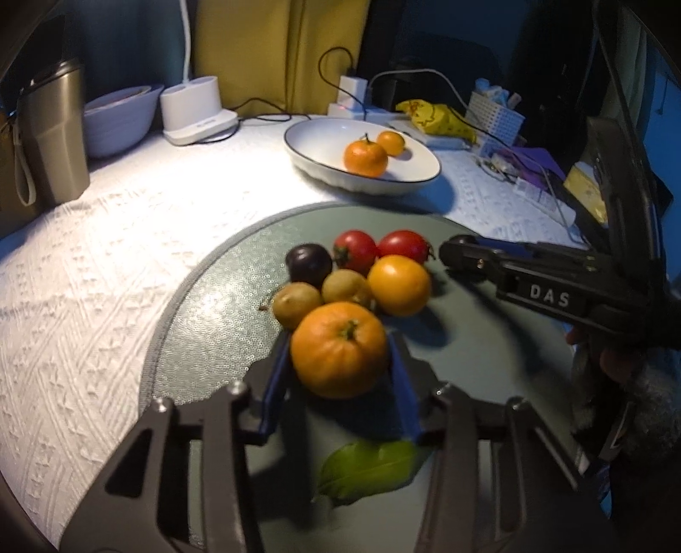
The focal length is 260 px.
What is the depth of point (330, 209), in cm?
21.2
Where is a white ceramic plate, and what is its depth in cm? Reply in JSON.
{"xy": [315, 144], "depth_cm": 28.3}
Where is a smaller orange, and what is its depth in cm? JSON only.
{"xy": [391, 141], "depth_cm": 28.6}
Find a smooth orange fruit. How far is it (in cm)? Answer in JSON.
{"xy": [339, 344], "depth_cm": 9.5}
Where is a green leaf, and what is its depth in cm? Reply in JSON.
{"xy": [362, 469], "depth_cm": 9.0}
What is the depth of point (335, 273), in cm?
13.9
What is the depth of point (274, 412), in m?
0.08
